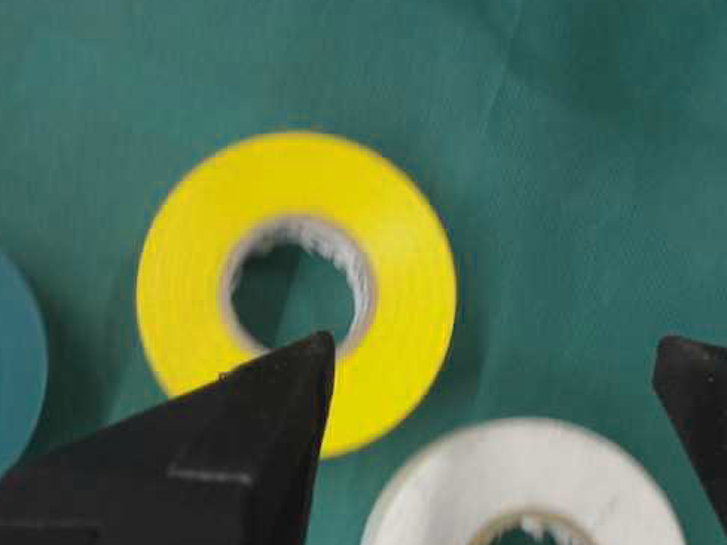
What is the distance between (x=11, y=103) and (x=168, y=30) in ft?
0.139

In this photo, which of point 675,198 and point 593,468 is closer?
point 593,468

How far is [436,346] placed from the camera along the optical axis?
21.9 centimetres

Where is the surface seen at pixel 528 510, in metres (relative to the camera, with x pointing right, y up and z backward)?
(0.037, -0.053, -0.216)

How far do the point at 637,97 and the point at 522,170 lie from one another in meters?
0.037

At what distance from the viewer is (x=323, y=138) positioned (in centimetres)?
22.1

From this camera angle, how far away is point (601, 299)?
0.247 meters

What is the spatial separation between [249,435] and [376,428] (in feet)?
0.387

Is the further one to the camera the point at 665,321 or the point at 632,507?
the point at 665,321

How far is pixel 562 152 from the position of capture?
0.826ft

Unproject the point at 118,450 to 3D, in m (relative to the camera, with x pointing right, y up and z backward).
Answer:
(-0.024, -0.017, -0.092)

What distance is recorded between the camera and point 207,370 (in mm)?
210

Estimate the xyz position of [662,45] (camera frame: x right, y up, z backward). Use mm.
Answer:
(79, 60, -260)

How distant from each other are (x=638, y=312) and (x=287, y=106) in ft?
0.338

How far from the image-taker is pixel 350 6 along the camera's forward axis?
24.9cm

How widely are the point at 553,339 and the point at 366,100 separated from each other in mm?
76

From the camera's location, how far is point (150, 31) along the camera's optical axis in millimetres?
240

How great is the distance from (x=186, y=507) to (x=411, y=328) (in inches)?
5.57

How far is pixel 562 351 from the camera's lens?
243 millimetres

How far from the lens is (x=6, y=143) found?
230 mm

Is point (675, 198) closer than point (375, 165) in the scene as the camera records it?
No
